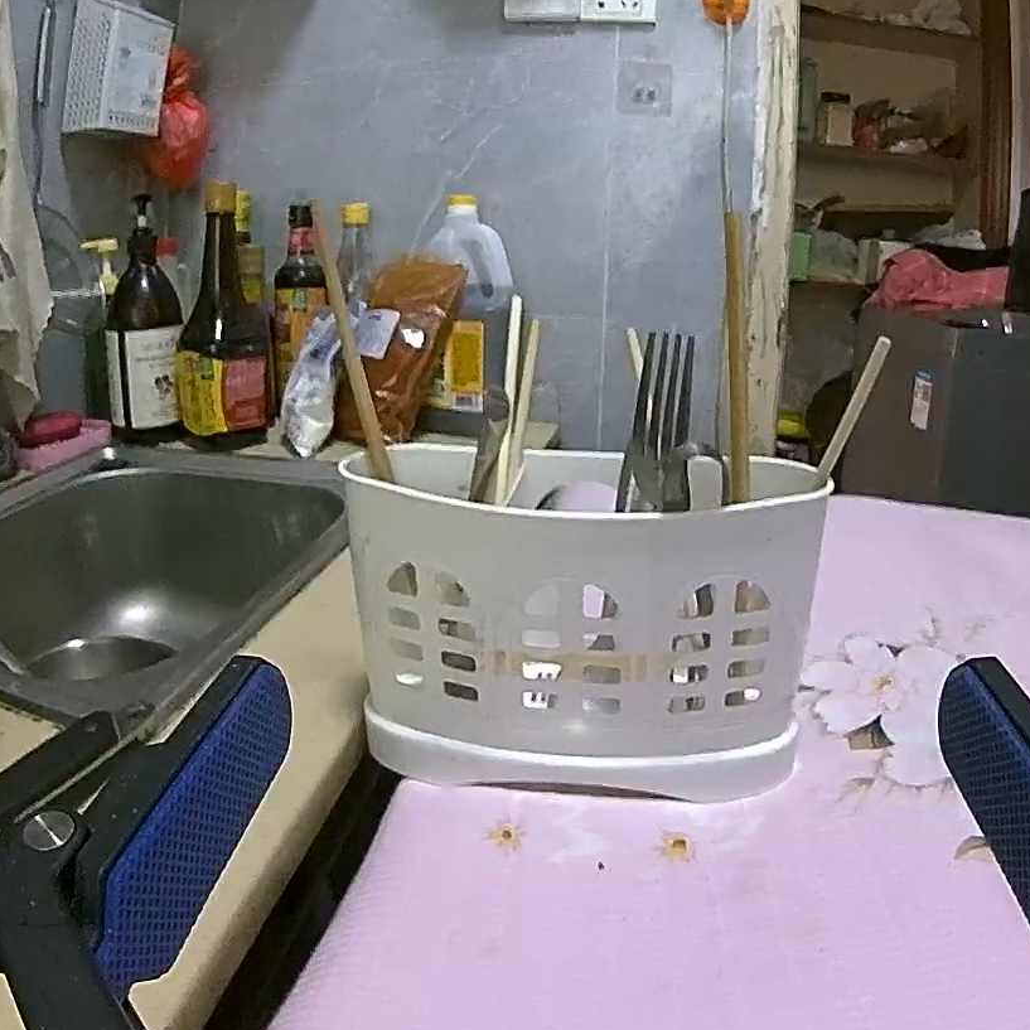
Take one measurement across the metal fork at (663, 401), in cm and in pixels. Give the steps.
Actual size ~ 6.2 cm
Edge pixels: (653, 510), (670, 333)
Size in the image = sqrt((670 - 653)**2 + (510 - 333)**2) = 178 px
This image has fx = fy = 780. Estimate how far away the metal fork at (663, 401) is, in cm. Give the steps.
Depth = focal length * actual size / size in the image = 780 * 6.2 / 178 = 27.2 cm
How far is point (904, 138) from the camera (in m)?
1.97
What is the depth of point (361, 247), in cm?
85.2
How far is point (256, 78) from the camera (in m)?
0.82
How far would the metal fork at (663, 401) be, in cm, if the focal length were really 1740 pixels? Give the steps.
Depth = focal length * actual size / size in the image = 1740 * 6.2 / 178 = 60.6 cm
